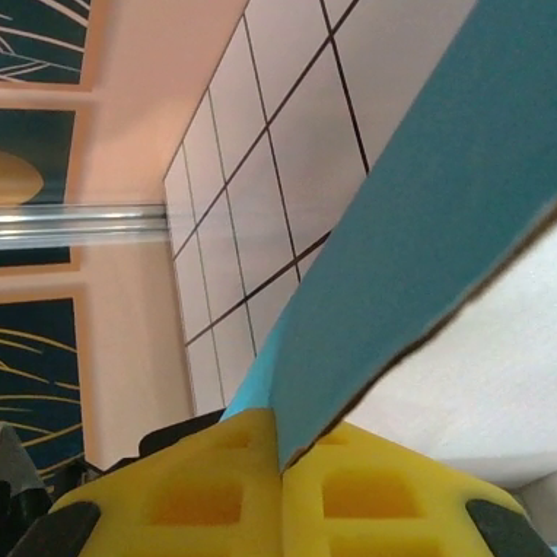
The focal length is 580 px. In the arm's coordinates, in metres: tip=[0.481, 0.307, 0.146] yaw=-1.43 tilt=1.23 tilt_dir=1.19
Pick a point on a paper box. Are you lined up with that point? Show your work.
Paper box: at (500, 137)
Going straight down, the gripper lands: right of the picture
Offset right in the picture ≈ 0.046 m (measured parallel to the ground, though from here the point appears left of the landing spot)
Offset up in the picture ≈ 0.041 m
Picture right, in the arm's axes = (cos(yaw), sin(yaw)) = (cos(-1.43), sin(-1.43)) = (0.140, -0.990)
Picture up, in the arm's axes = (-sin(yaw), cos(yaw)) = (0.990, 0.140)
Move = offset right × picture right + offset up × picture up = 0.046 × (0.140, -0.990) + 0.041 × (0.990, 0.140) = (0.047, -0.040) m
Target = tip + move = (0.481, 0.307) + (0.047, -0.040) = (0.528, 0.267) m
Distance to move = √(0.047² + (-0.040)²) = 0.062 m
Lined up (within 0.02 m)? 0.062 ≥ 0.02, so no
